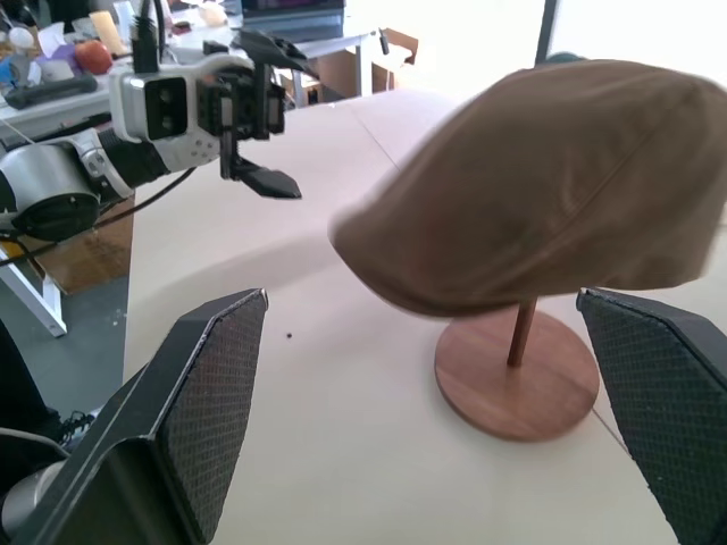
### What's the distance to the point at [677, 526] from the camera position? Use centimetres. Leave out the unit.
6.9

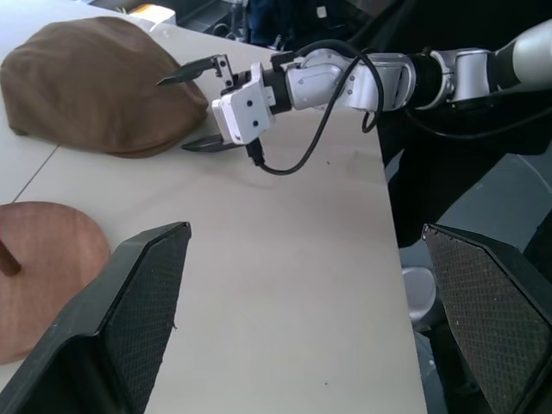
### What's the distance to the point at [347, 196] from the camera position? Use centimetres. Leave out the unit.
41.4

